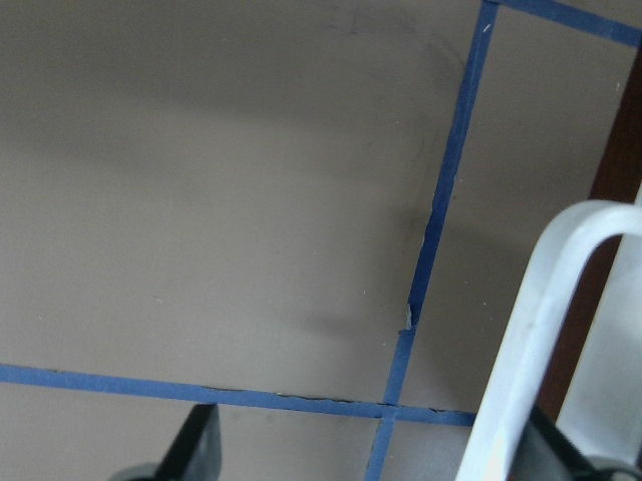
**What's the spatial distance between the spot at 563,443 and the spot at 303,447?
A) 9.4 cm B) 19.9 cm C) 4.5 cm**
B

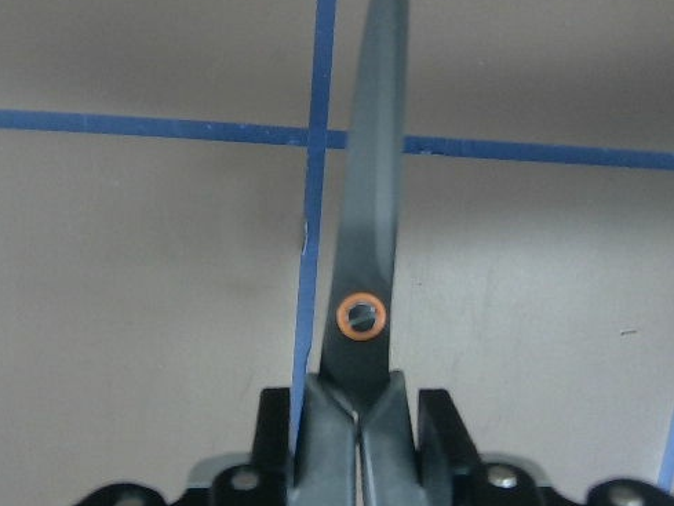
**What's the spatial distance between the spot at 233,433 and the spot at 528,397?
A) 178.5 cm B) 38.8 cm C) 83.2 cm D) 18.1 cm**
D

